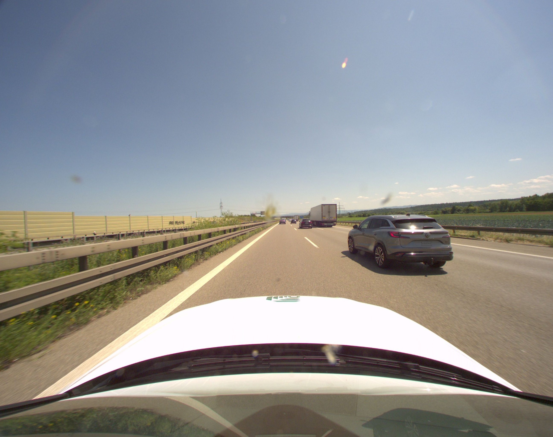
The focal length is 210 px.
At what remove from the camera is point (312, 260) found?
773 centimetres

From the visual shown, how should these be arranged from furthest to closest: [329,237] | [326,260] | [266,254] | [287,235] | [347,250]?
1. [287,235]
2. [329,237]
3. [347,250]
4. [266,254]
5. [326,260]

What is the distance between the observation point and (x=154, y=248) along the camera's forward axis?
6582 millimetres

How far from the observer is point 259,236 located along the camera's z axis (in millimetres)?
18535

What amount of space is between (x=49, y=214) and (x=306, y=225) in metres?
32.3

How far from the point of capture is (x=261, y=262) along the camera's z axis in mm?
7309

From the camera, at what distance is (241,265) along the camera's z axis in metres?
7.07

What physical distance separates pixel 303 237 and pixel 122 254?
43.0 ft

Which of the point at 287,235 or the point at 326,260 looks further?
the point at 287,235

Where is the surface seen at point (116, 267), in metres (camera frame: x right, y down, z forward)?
(-3.19, 0.96, 4.02)

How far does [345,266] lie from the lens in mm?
6541

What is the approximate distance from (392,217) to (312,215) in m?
40.2

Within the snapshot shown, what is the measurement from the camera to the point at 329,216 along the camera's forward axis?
3438cm

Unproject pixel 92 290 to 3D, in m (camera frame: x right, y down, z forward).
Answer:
(-3.35, 1.29, 3.70)

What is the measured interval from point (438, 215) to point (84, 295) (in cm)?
732

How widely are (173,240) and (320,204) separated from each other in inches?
1223

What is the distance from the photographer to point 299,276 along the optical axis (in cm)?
556

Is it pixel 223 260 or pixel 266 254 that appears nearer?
pixel 223 260

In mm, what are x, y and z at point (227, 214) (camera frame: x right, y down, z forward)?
(-4017, -240, 15838)

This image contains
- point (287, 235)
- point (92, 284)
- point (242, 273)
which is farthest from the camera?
point (287, 235)

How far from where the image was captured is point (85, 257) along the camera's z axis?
389 centimetres

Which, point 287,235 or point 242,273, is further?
point 287,235

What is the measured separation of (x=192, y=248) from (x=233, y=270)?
224cm
